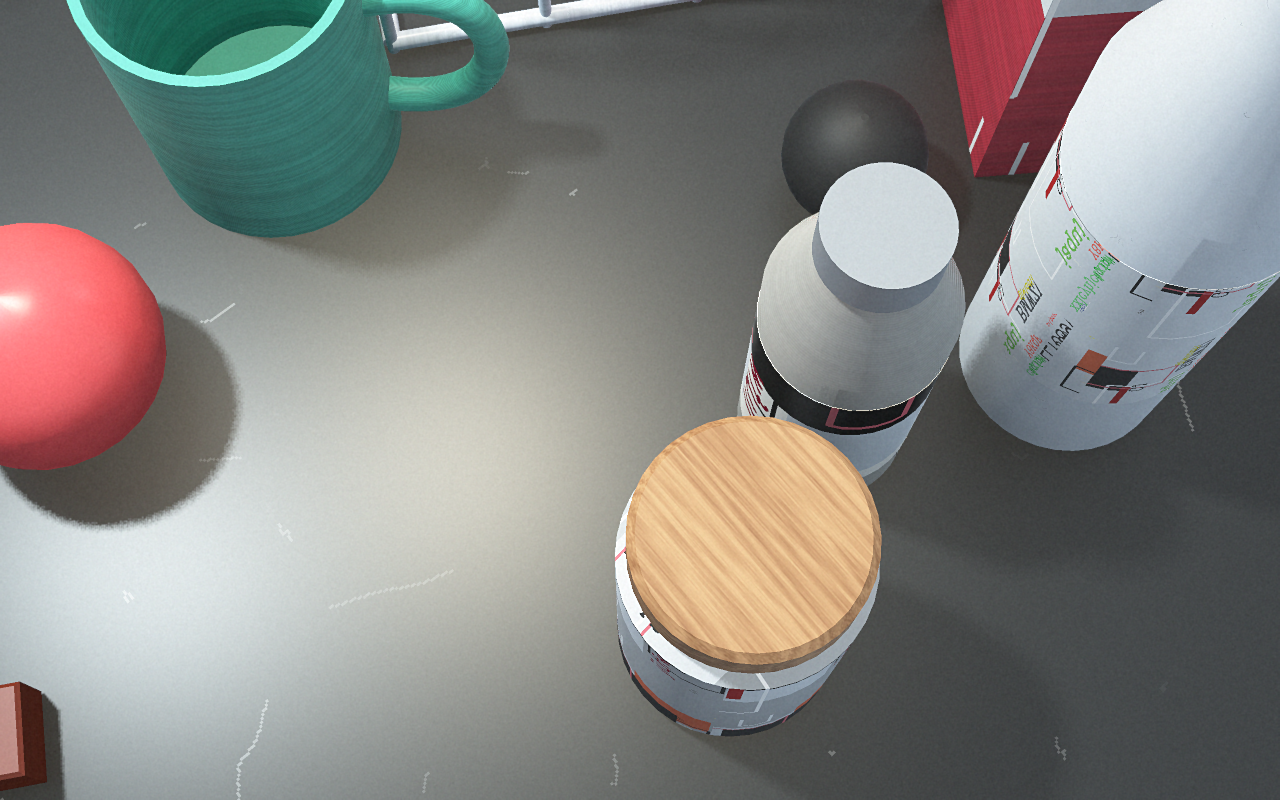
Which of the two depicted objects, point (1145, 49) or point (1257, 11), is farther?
point (1145, 49)

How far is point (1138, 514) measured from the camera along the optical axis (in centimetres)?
44.3

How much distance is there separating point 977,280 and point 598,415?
0.397ft

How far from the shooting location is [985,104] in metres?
0.458

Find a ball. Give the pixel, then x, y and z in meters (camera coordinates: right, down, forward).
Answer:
(849,137), at (0.059, -0.073, 0.436)

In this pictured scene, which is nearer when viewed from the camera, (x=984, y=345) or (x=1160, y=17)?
(x=1160, y=17)

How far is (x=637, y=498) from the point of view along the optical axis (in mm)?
338

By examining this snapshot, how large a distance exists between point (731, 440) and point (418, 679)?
0.442ft

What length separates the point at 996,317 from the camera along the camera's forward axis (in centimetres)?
41.5

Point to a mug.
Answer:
(284,110)

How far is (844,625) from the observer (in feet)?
1.081

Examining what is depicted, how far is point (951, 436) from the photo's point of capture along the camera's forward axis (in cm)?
45.0

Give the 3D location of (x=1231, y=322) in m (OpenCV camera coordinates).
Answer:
(0.140, -0.018, 0.370)

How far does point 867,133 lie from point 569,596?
15.4 cm

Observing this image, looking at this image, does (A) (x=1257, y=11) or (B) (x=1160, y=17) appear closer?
(A) (x=1257, y=11)

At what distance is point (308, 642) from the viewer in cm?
42.9

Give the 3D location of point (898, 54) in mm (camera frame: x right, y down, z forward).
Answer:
(82, -109, 493)

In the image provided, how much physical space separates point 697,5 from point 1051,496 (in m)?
0.191

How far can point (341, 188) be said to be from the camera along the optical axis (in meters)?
0.458
